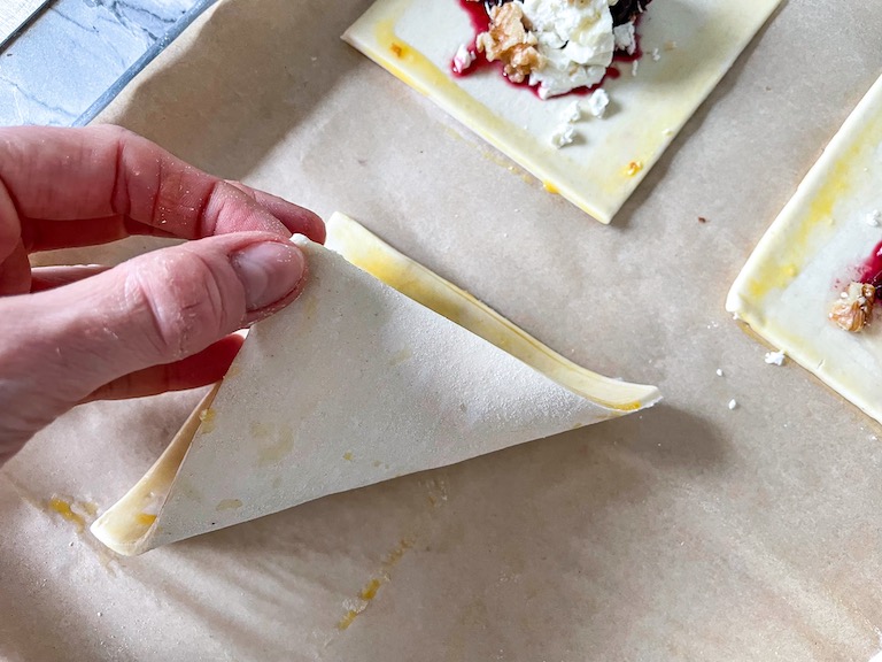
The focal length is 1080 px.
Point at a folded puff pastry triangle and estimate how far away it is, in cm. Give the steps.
Position in the image: (358, 399)
Edges: (92, 528), (652, 390)
Size in pixels = √((652 − 92)² + (528 − 390)²) = 577 px
Real size ≈ 12.5 cm
Depth = focal length × real size ÷ size in pixels = 1080 × 12.5 ÷ 577 = 23.4 cm
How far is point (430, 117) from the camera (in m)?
0.29
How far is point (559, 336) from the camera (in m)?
0.27
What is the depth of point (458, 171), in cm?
28.5
